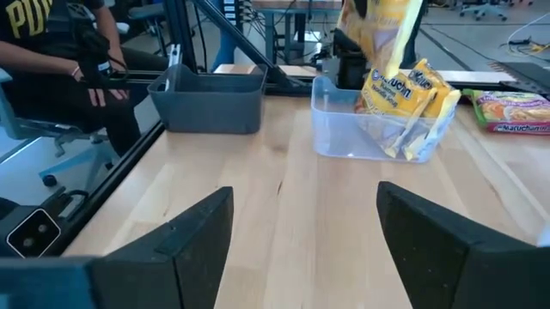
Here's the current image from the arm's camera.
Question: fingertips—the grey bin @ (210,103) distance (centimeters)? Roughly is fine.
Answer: 38

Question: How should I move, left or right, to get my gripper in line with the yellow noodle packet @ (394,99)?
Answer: right

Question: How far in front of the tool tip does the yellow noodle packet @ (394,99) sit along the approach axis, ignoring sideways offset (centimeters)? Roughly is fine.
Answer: 30

